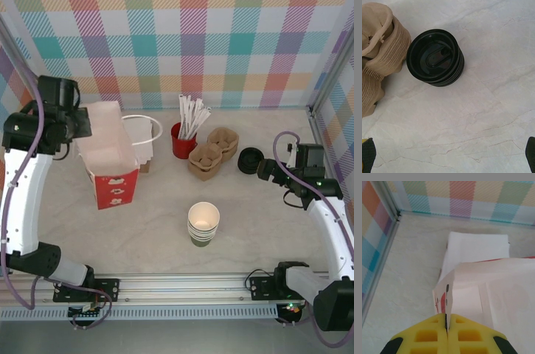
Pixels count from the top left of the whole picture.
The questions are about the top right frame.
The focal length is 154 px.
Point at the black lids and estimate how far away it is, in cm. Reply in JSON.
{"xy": [435, 58], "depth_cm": 26.2}
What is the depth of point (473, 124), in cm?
27.1
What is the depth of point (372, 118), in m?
0.326
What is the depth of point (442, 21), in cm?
34.4
